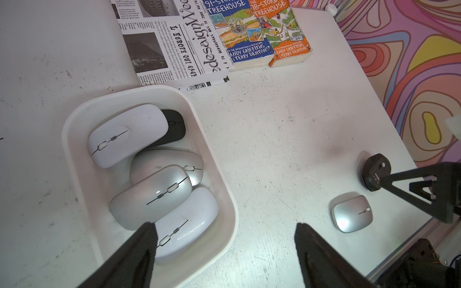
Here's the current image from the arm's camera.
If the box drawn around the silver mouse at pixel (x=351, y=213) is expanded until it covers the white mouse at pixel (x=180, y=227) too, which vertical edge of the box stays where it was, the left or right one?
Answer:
right
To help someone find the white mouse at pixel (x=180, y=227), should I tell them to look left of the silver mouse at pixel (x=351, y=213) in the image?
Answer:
yes
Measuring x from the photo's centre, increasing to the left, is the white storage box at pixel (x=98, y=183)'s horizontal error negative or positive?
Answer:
positive
